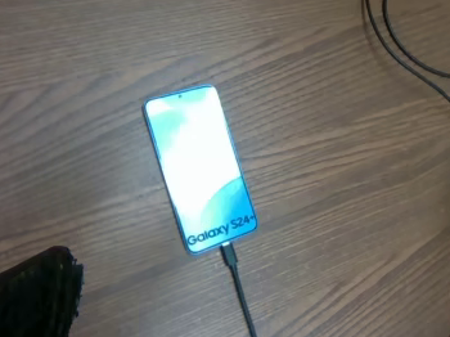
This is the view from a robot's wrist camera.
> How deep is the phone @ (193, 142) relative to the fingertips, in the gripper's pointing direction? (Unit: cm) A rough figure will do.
30
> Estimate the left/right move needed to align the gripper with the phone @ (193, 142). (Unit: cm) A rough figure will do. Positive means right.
-9
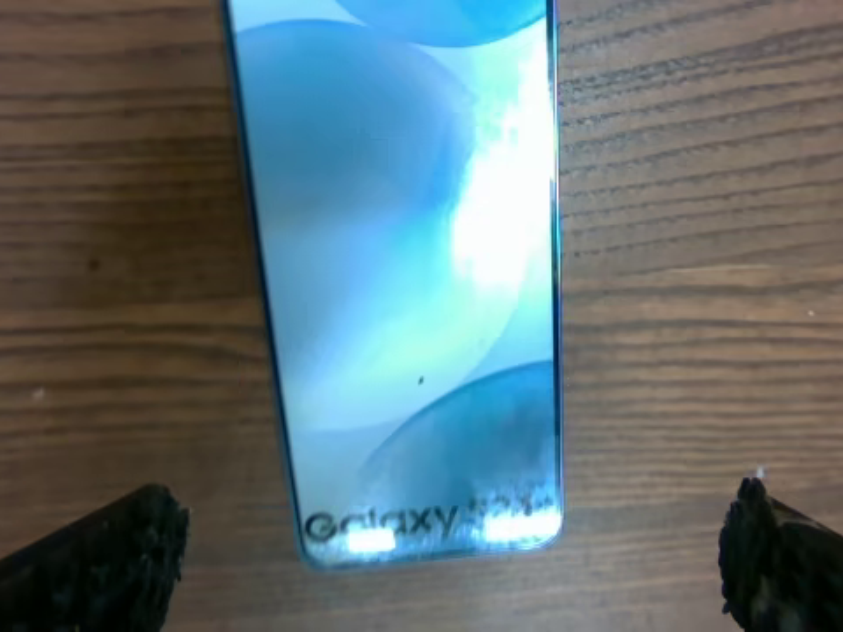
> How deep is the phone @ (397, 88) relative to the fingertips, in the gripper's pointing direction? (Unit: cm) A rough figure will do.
7
